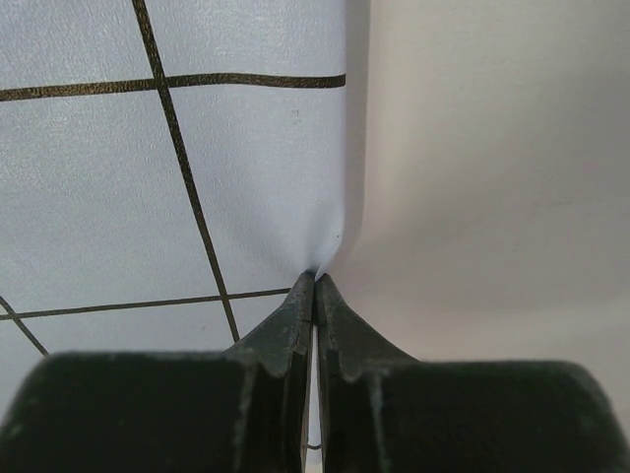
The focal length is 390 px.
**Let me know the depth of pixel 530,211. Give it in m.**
0.141 m.

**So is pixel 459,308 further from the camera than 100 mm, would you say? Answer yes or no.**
Yes

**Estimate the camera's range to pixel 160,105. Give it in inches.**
Looks like 4.4 in.

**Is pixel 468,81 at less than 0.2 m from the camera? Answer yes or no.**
Yes

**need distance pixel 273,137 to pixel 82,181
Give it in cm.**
Straight line: 6.7 cm.

